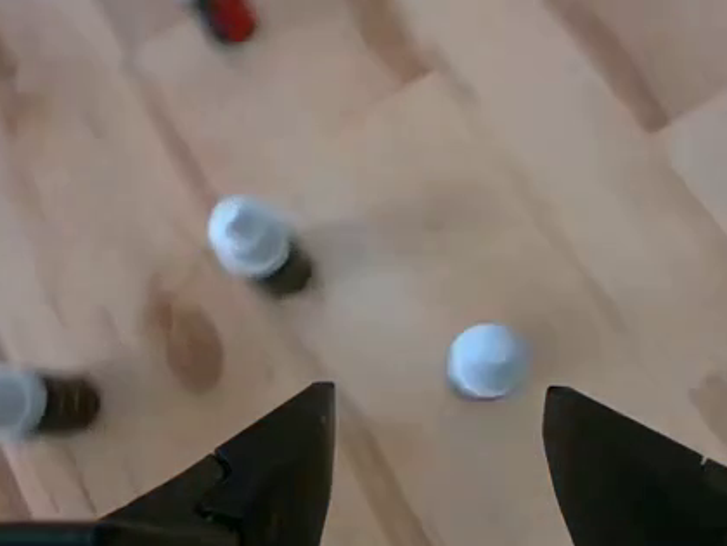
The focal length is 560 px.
[INFO] the bottle at (4, 404) L-R distance from jaws (cm; use signs: + is right): -11
[INFO] fingertip-to-white cap at (488, 363) distance (cm): 2
